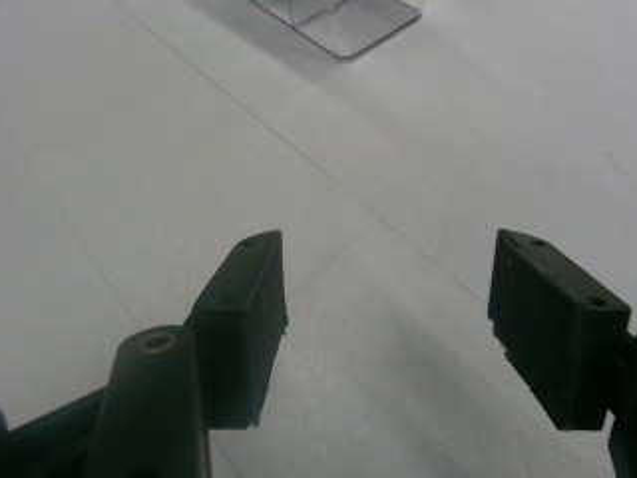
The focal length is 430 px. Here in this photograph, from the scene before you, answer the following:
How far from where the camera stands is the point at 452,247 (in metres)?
0.156

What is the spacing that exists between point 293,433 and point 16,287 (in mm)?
122

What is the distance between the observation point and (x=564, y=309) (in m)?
0.070

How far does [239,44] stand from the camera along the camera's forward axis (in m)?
0.236

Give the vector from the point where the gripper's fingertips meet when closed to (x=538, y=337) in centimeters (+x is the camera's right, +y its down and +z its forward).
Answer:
(2.4, 1.2, -3.3)

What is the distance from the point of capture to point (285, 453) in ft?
0.423

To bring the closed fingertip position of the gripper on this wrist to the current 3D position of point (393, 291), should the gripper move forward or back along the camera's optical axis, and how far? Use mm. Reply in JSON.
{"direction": "forward", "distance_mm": 39}

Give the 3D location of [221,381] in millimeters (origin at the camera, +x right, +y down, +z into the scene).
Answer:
(-16, 24, 74)

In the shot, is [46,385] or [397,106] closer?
[46,385]

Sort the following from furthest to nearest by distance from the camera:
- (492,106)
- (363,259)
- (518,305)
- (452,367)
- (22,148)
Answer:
(22,148) > (492,106) > (363,259) > (452,367) > (518,305)

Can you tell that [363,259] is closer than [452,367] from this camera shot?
No

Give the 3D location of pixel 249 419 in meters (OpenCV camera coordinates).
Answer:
(-0.012, 0.031, 0.075)

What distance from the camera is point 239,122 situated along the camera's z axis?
0.205m

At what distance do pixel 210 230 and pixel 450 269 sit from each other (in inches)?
3.70

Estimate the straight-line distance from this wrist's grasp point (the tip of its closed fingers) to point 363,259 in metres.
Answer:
0.047

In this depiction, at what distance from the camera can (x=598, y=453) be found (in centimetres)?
11.7

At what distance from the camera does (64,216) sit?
0.618 ft

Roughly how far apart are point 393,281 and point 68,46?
0.764 ft

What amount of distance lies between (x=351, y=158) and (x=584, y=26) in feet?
0.475

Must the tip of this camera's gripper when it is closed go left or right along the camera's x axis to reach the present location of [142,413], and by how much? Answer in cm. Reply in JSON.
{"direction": "left", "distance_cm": 3.9}

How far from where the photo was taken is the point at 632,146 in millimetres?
169

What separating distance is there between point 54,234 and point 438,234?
15.5cm

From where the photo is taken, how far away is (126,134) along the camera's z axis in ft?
0.689

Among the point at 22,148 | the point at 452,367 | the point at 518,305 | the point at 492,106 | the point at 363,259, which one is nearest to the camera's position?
the point at 518,305

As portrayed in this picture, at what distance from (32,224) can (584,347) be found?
0.204 m

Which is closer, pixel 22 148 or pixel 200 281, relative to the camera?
pixel 200 281

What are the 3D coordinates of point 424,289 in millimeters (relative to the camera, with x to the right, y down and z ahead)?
(38, 18, 150)
